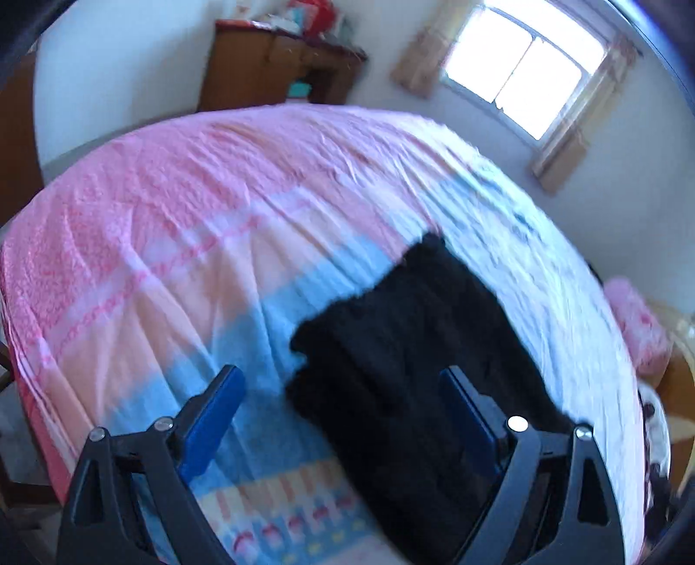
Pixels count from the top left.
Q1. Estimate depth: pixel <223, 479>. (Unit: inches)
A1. 3.3

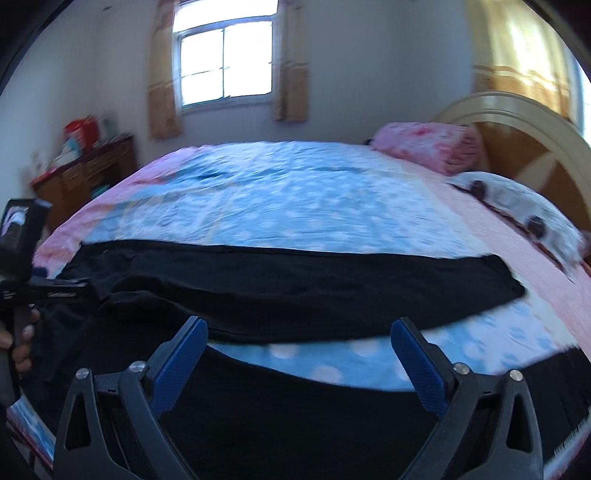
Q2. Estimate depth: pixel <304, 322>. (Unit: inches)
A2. 10.1

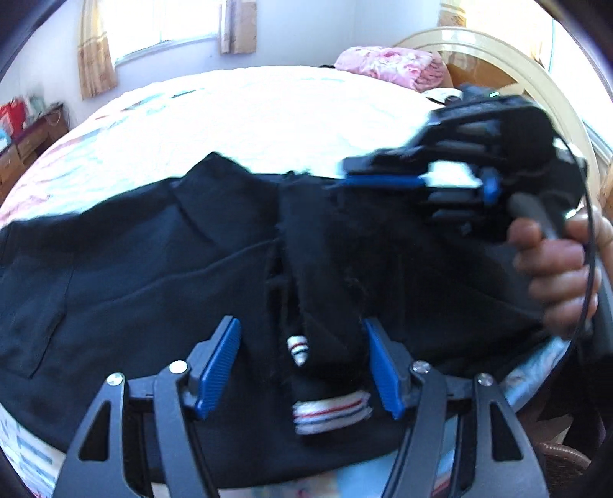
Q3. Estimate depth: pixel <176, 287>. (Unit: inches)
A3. 4.9

